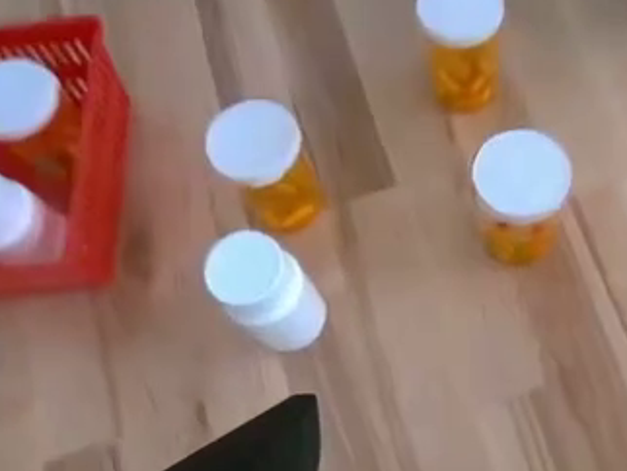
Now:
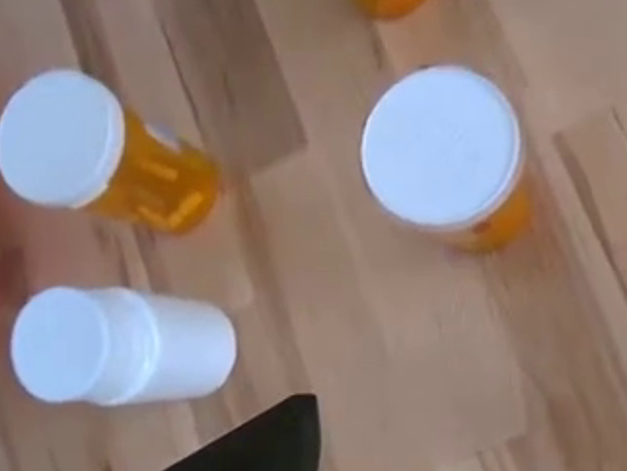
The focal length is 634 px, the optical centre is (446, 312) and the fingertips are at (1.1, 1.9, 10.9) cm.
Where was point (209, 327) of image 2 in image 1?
[313, 298]
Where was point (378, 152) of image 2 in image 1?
[486, 171]
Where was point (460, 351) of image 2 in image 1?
[497, 329]
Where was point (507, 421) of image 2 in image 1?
[529, 378]
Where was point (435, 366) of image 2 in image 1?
[478, 339]
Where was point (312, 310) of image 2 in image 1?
[388, 296]
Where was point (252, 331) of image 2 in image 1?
[339, 308]
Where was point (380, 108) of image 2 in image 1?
[486, 146]
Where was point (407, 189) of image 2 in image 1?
[504, 194]
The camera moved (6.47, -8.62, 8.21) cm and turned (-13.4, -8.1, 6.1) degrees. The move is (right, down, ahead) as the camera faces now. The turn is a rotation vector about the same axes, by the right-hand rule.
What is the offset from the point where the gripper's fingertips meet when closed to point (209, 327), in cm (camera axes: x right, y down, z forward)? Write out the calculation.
Match in image 1: (313, 298)
Lens distortion: small
With the camera's turn undone = (313, 298) rotated by (13.4, 8.1, -6.1) degrees = (393, 158)
Parallax in x = 393 - 209 = 184 px
Pixels from centre = 393 - 446 = -53 px
Depth = (focal length * move right - pixels from centre * move ahead) / parallax = (634 * 6.47 - (-53) * 8.21) / 184 = (4101.98 - (-435.13)) / 184 = 4537.11 / 184 = 24.7 cm
Right of the camera = (x - centre x) * depth / focal length = (209 - 446) * 24.7 / 634 = -9.2 cm
Down from the camera = (y - centre y) * depth / focal length = (327 - 312) * 24.7 / 634 = 0.6 cm
Offset = (right, down, depth) - fingertips = (-9.2, 0.6, 24.7) - (1.1, 1.9, 10.9) = (-10.3, -1.3, 13.8) cm
Between the fingers? no
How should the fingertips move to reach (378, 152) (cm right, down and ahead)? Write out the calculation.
Match in image 1: (486, 171)
Lens distortion: small
With the camera's turn undone = (486, 171) rotated by (13.4, 8.1, -6.1) degrees = (560, -10)
Parallax in x = 560 - 378 = 182 px
Pixels from centre = 560 - 446 = 114 px
Depth = (focal length * move right - pixels from centre * move ahead) / parallax = (634 * 6.47 - 114 * 8.21) / 182 = (4101.98 - 935.94) / 182 = 3166.04 / 182 = 17.4 cm
Right of the camera = (x - centre x) * depth / focal length = (378 - 446) * 17.4 / 634 = -1.9 cm
Down from the camera = (y - centre y) * depth / focal length = (152 - 312) * 17.4 / 634 = -4.4 cm
Offset = (right, down, depth) - fingertips = (-1.9, -4.4, 17.4) - (1.1, 1.9, 10.9) = (-3.0, -6.3, 6.5) cm
Between the fingers? no
